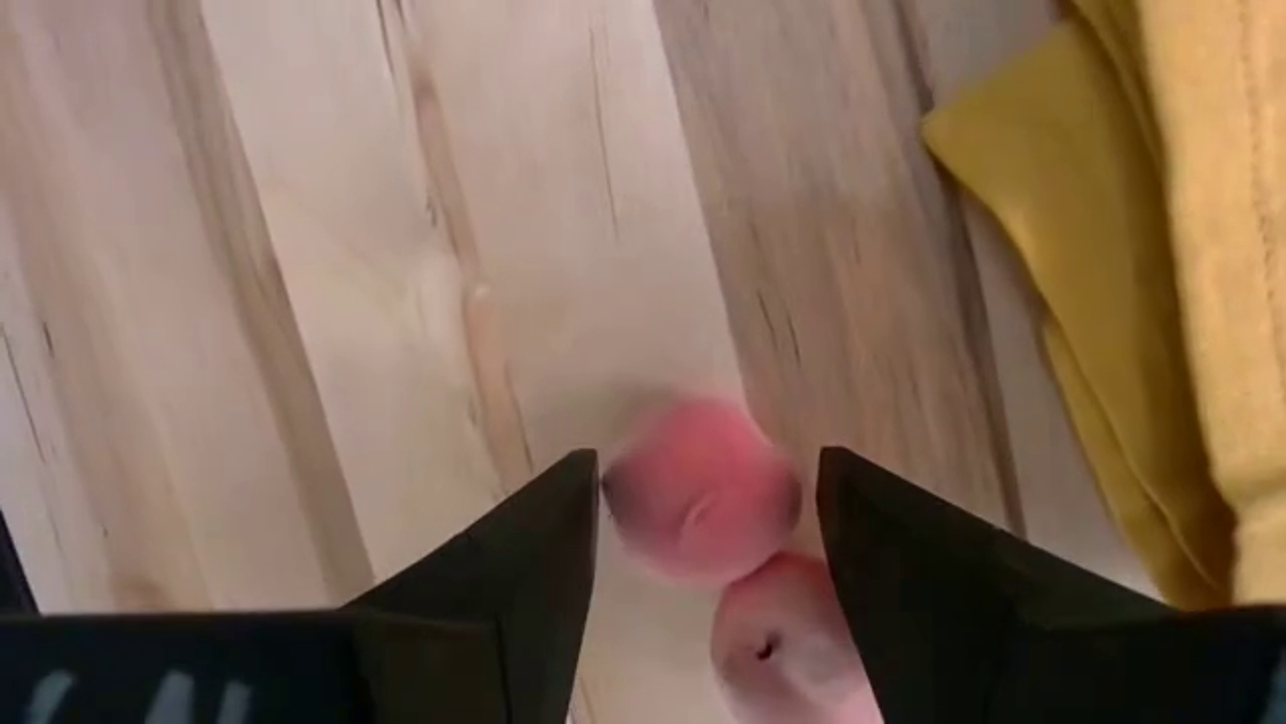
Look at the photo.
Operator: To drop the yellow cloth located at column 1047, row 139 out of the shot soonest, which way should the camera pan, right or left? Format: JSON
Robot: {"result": "left"}
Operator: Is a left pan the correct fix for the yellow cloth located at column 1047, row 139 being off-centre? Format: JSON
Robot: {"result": "no"}
